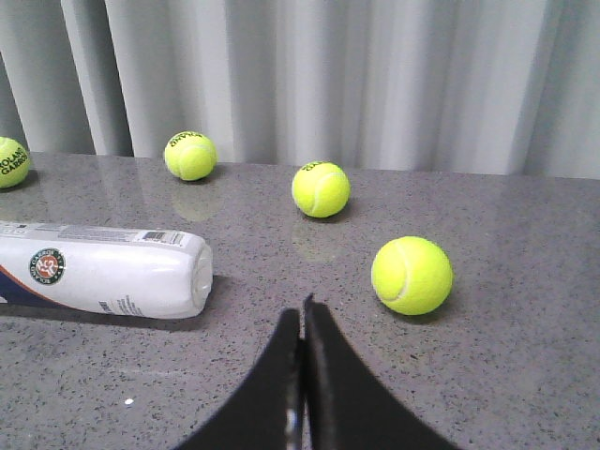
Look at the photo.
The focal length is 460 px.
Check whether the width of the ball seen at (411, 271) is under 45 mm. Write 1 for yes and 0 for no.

0

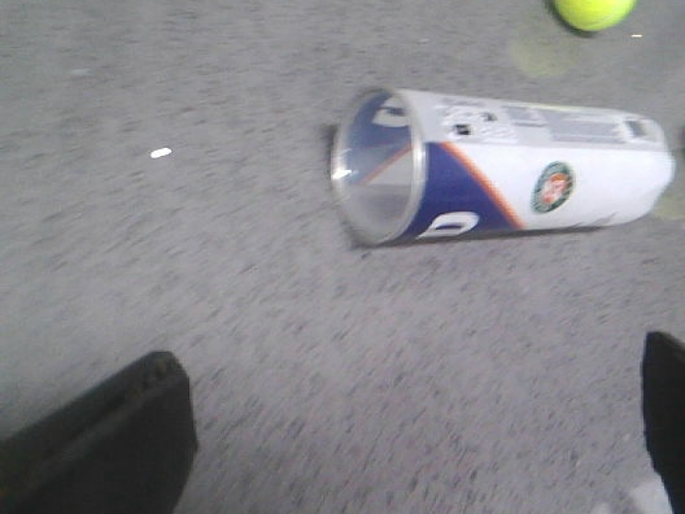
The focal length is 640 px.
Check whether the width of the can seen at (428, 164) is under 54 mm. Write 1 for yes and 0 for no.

0

